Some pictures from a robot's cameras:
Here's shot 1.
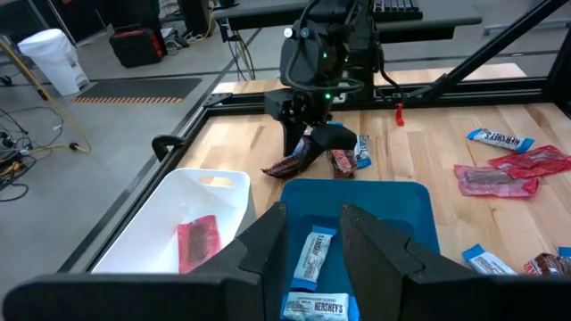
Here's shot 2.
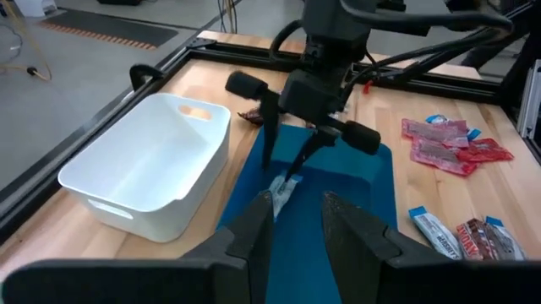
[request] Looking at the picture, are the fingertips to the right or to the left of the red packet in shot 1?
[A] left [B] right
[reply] B
